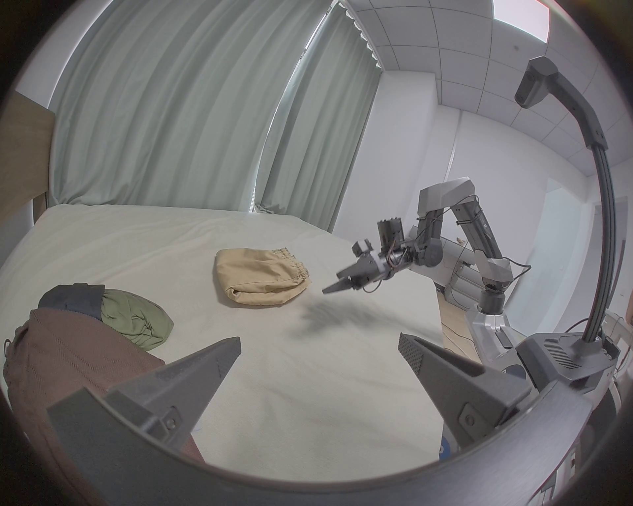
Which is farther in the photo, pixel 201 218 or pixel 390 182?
pixel 390 182

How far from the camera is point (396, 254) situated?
0.363 meters

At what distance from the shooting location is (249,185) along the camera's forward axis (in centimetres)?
126.8

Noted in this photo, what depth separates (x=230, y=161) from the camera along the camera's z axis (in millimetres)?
1055

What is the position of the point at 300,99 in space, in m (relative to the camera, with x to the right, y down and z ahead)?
(-0.131, -1.313, 1.149)

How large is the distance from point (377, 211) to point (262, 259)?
199.5cm

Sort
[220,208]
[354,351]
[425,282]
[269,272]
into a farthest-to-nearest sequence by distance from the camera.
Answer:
[220,208] → [425,282] → [269,272] → [354,351]

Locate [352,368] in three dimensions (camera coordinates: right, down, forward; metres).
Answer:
(0.070, 0.221, 0.287)

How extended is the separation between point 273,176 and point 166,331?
1.454 m

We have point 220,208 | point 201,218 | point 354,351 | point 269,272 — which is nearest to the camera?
point 354,351

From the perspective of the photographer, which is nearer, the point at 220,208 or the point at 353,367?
the point at 353,367

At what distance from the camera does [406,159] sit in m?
1.873

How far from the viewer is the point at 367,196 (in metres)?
2.171

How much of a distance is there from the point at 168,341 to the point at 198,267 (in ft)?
0.821

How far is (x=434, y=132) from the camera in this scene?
6.714ft

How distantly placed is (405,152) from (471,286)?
2007mm

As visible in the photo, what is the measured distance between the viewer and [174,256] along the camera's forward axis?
0.413 metres

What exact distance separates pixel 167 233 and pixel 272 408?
681 mm

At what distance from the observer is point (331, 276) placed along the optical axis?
648 millimetres

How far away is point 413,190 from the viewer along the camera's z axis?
90.20 inches

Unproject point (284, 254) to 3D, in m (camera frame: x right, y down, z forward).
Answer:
(-0.102, 0.004, 0.547)

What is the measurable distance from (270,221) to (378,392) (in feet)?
4.008

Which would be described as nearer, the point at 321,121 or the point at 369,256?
the point at 369,256
